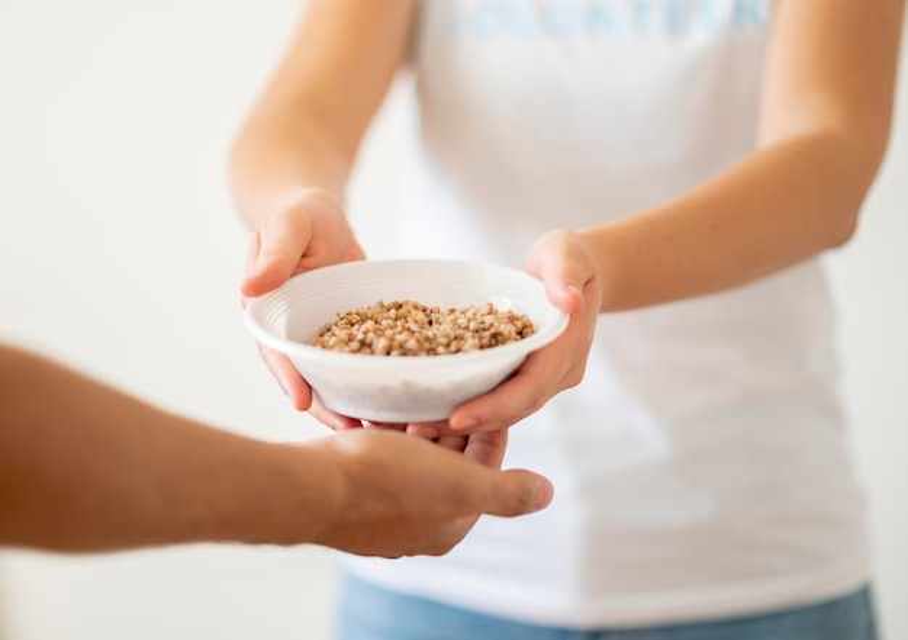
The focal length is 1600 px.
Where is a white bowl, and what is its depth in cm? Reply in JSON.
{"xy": [399, 373], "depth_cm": 77.2}
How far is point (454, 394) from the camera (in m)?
0.793
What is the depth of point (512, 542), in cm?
108.4
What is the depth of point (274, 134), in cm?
102.2
